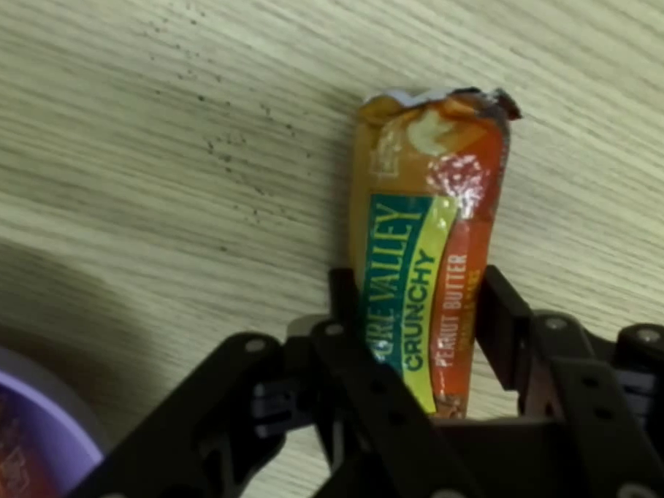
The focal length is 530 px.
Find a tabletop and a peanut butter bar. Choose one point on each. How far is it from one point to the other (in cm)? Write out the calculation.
Tabletop: at (63, 133), depth ≈ 15.2 cm
Peanut butter bar: at (429, 260), depth ≈ 14.2 cm
Gap across the image ≈ 10.8 cm
Depth gap = 15.2 − 14.2 = 1.0 cm
Straight-line distance = √(gap across the image² + depth gap²) = √(10.8² + 1.0²) = 10.8 cm
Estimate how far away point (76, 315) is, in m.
0.168
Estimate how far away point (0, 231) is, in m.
0.158
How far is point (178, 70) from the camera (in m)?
0.152
